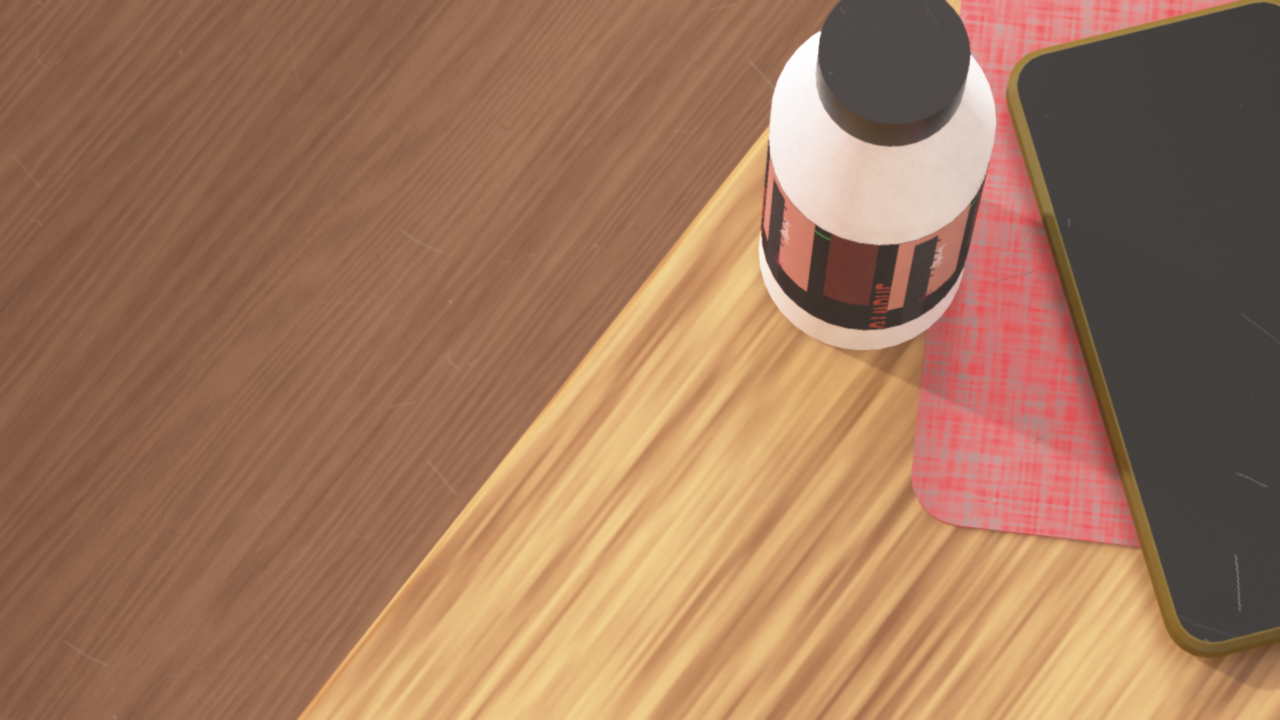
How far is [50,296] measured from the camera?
165.3 centimetres

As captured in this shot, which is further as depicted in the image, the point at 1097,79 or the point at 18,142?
the point at 18,142

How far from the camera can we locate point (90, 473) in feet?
5.354

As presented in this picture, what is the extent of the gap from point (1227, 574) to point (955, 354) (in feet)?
0.256

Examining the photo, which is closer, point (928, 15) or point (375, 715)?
point (928, 15)

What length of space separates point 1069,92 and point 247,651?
71.9cm

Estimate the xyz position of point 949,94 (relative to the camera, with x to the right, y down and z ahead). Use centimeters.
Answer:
(6.0, -5.2, 83.4)

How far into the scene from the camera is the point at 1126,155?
3.126 ft

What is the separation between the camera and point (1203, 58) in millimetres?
960

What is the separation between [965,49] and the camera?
0.837 m

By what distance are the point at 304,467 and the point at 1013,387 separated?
0.720 m

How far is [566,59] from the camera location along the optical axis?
5.517ft

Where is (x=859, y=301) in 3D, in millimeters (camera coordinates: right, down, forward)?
(47, -13, 915)

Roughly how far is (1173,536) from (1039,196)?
3.27 inches

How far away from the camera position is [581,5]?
168.8cm

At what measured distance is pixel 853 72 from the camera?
0.835 m

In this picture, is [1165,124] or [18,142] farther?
[18,142]
